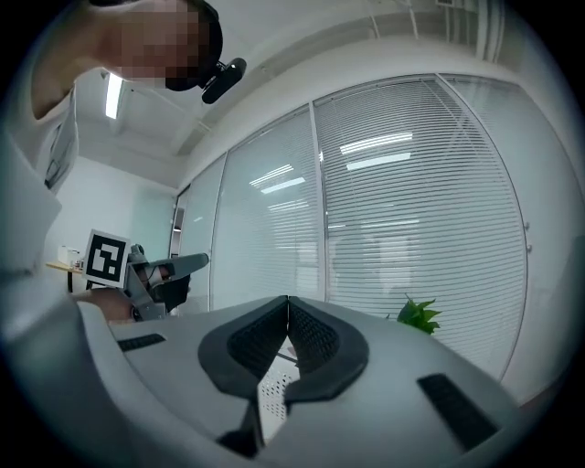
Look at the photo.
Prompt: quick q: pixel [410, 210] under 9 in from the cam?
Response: No

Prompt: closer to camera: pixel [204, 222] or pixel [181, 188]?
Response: pixel [204, 222]

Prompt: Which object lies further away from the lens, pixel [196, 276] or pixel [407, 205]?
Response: pixel [196, 276]

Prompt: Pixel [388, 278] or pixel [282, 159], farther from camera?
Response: pixel [282, 159]

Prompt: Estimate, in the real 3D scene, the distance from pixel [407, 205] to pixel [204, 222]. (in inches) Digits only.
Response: 69.8

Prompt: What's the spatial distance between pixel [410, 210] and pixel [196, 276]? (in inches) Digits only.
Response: 75.3

